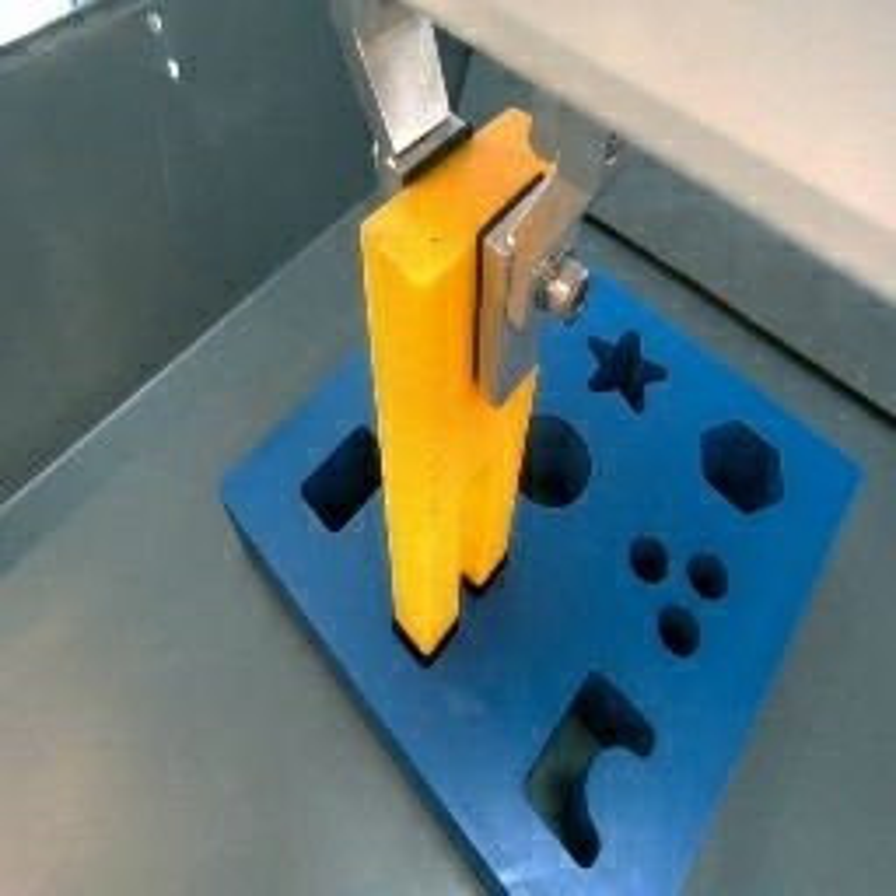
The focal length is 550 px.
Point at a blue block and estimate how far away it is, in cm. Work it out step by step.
Pixel: (666, 558)
Endpoints: (390, 746), (752, 385)
Apparent size = √((752 - 390)² + (746 - 385)²) = 511 px
True size ≈ 23.3 cm
Distance = focal length · true size / apparent size = 550 · 23.3 / 511 = 25.1 cm
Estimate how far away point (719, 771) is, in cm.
20.9
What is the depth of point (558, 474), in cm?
31.0
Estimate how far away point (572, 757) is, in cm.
25.6
